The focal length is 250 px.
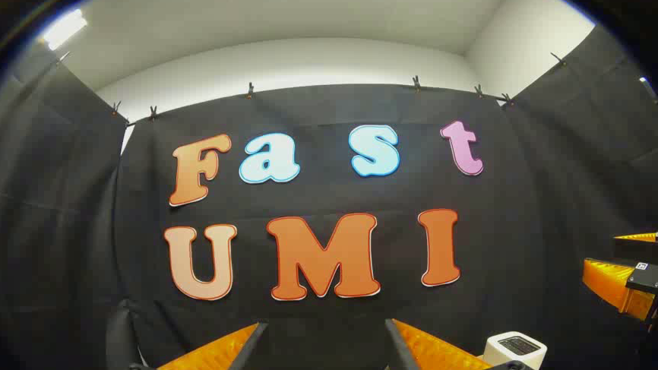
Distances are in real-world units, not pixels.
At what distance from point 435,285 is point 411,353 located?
2.322ft

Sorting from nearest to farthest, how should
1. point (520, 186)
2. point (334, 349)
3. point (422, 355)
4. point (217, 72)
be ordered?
point (422, 355) → point (334, 349) → point (520, 186) → point (217, 72)

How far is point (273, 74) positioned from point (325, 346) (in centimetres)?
216.9

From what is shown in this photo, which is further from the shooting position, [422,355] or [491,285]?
[491,285]

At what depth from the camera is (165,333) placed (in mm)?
583

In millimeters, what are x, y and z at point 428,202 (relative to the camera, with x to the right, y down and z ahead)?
(343, 60, 775)

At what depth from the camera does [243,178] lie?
0.84 m

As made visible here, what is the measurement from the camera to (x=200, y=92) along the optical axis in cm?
175.3

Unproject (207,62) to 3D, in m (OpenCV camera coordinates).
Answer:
(-1.199, -1.472, 1.928)

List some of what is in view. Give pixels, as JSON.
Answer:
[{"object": "white toaster", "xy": [516, 350]}]

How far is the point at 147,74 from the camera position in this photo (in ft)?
6.08

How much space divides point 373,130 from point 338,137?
14.3 cm

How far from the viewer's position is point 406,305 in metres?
0.64

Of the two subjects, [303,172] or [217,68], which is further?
[217,68]

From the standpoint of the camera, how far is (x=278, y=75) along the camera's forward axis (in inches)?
73.90

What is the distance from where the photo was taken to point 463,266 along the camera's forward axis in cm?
68.1

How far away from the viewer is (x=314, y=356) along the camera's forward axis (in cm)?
58.3

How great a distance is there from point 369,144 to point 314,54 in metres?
1.75
